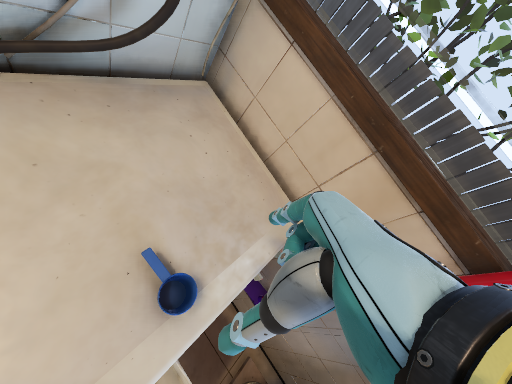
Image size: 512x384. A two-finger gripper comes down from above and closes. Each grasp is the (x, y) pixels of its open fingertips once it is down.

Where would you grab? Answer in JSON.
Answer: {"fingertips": [[151, 314], [186, 271]]}

